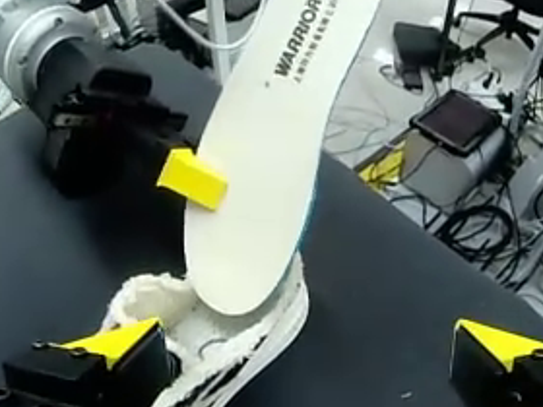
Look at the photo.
[request] point (140, 400) further from lens than point (237, 342)
[reply] Nope
[request] How much distance separates the camera from the insole located at (274, 125) in inches? Leave out the unit.
[reply] 9.3
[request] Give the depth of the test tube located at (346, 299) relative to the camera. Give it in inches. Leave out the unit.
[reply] Test tube not visible
[request] Camera-to-point (239, 268) range in inches? Leave out the unit.
[reply] 9.9
[request] Find the shoe and give the pixel.
[reply] (189, 369)
